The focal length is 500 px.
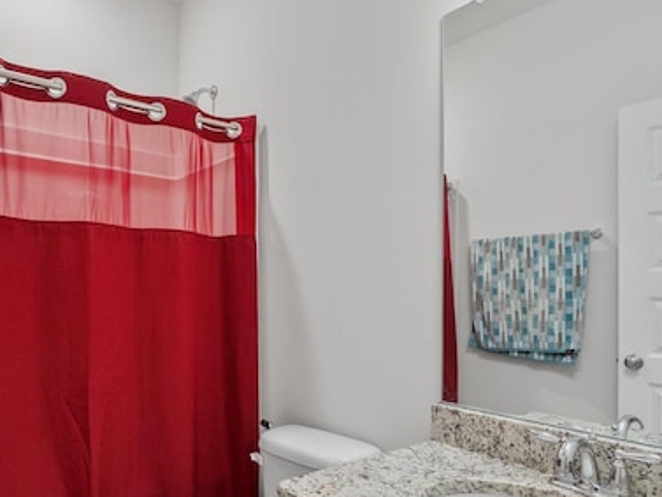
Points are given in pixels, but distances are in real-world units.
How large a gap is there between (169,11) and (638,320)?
2.39 m

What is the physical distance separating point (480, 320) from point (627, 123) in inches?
21.4

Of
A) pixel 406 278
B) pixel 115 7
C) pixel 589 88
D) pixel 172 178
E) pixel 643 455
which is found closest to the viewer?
pixel 643 455

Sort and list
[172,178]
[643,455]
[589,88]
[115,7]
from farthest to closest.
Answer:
[115,7], [172,178], [589,88], [643,455]

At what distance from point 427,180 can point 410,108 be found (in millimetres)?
224

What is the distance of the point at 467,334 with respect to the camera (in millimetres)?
1356

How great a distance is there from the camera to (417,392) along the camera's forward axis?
56.0 inches

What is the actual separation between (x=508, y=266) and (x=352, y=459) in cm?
69

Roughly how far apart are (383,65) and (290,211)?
0.60 metres

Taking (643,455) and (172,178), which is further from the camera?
(172,178)

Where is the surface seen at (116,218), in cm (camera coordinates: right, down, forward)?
(-73, -10, 166)

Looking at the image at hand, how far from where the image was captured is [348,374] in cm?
163

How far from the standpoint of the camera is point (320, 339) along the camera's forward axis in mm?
1741

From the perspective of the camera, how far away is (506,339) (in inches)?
51.4

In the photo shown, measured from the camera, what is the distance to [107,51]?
2262mm

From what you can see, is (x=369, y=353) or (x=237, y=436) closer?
(x=369, y=353)

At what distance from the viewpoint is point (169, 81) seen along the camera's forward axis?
249 cm

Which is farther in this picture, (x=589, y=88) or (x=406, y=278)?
(x=406, y=278)

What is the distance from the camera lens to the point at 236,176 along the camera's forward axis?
1973mm

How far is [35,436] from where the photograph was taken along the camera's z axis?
142cm

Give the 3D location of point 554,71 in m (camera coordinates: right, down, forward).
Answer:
(0.51, -0.41, 1.28)

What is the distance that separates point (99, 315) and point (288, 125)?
0.97m

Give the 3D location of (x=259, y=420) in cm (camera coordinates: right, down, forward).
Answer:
(-29, 70, 194)
